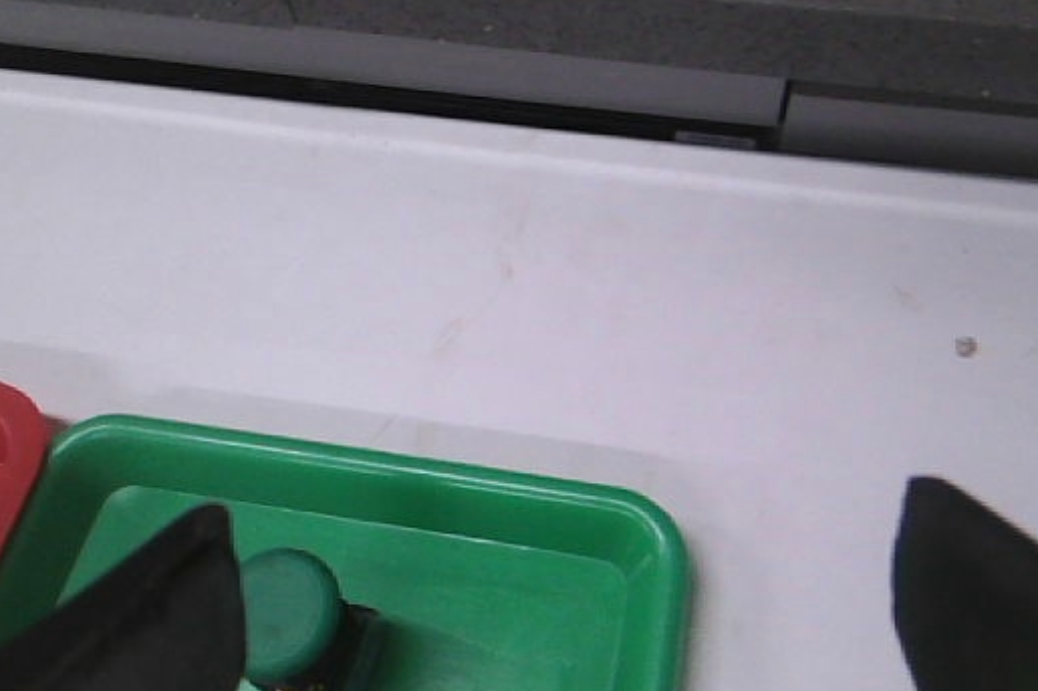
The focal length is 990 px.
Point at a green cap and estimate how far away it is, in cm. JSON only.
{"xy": [291, 589], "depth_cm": 29.7}
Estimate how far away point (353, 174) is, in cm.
48.4
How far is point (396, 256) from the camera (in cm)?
45.6
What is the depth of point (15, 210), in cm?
48.1
